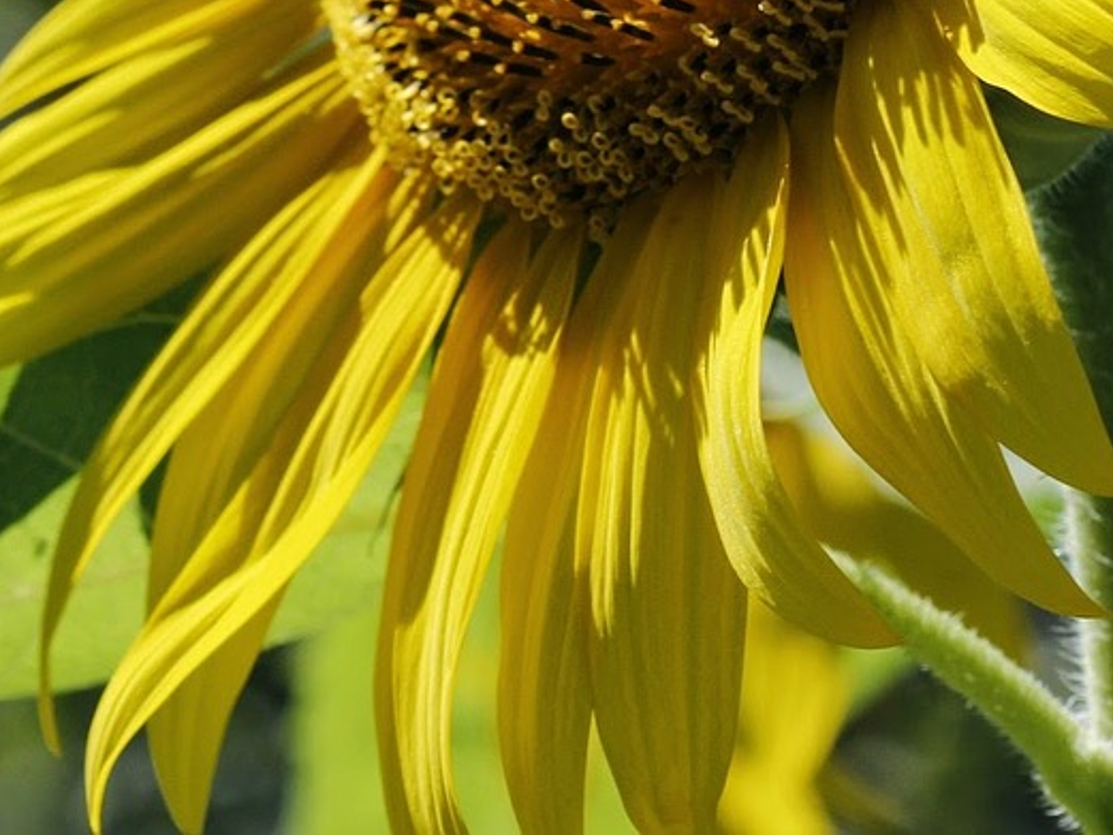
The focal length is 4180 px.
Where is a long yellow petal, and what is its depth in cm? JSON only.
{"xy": [659, 532], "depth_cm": 41.3}
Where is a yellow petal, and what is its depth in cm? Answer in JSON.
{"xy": [287, 483], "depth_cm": 45.6}
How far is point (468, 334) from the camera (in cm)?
45.9
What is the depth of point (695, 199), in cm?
45.4
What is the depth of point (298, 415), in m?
0.464
